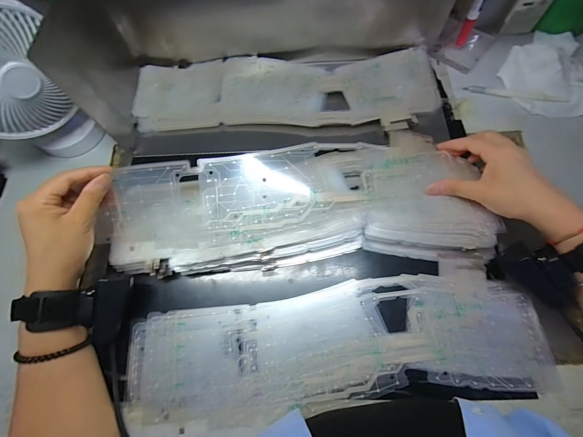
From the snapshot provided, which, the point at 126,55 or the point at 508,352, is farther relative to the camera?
the point at 126,55

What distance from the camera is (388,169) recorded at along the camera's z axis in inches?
14.06

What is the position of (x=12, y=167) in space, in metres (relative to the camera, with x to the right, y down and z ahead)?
(-0.419, -0.076, 0.427)

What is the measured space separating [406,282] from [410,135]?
7.59 inches

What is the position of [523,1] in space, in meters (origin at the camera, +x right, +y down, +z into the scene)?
(0.351, -0.328, 0.428)

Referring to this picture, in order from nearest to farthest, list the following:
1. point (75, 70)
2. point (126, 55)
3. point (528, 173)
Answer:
point (528, 173) < point (75, 70) < point (126, 55)

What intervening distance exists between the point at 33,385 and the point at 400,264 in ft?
1.299

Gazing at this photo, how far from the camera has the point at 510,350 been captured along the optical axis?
1.022 feet

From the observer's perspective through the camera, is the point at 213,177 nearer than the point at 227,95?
Yes

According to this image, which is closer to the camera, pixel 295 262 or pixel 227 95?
pixel 295 262

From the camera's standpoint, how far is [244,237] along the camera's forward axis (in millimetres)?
331

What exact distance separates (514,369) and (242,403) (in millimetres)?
294

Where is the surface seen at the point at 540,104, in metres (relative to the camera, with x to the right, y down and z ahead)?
(0.372, -0.170, 0.422)

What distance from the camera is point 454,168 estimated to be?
364mm

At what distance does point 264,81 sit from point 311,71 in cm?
7.7

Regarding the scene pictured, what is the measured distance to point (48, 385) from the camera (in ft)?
0.859

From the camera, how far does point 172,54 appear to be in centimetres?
45.8

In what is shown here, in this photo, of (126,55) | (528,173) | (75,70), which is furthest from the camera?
(126,55)

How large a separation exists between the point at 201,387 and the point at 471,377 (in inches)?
11.54

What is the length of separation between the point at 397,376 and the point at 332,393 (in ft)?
0.241

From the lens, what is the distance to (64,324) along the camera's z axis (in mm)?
282

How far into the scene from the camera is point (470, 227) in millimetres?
328

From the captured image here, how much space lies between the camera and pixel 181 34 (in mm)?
435
